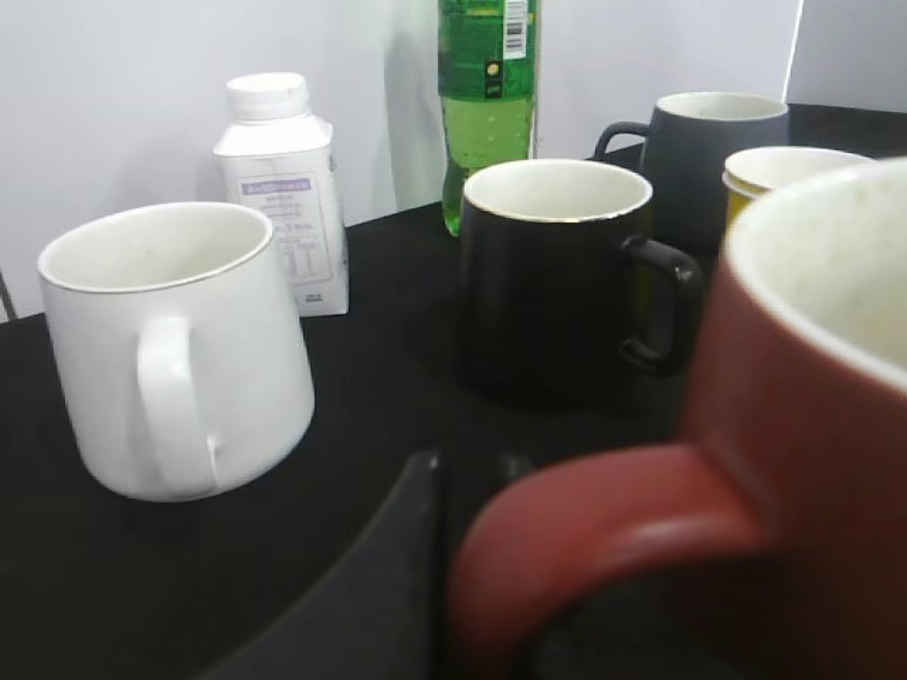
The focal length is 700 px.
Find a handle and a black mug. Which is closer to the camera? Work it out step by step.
Handle: pixel (184, 452), depth ≈ 20.7 cm
Black mug: pixel (556, 247), depth ≈ 27.1 cm
Compare the depths: 20.7 < 27.1
Closer: handle
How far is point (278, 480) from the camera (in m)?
0.262
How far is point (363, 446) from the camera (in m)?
0.278
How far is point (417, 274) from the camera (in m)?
0.419
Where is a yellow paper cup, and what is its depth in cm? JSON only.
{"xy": [770, 163], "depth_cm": 35.0}
